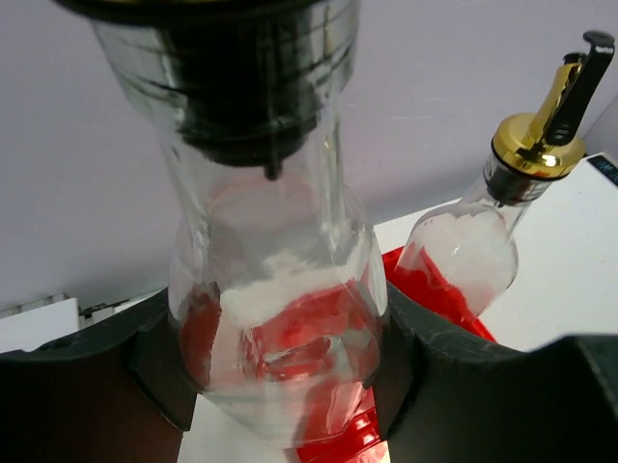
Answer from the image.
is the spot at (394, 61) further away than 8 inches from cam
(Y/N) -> Y.
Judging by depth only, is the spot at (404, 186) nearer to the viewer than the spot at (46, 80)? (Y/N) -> N.
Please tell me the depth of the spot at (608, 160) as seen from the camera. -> Approximately 21.7 inches.
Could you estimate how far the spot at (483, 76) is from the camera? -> Approximately 15.2 inches.
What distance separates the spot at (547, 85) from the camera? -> Approximately 17.3 inches.
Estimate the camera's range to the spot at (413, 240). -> Approximately 9.7 inches.
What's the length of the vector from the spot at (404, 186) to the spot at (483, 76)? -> Approximately 6.1 inches.
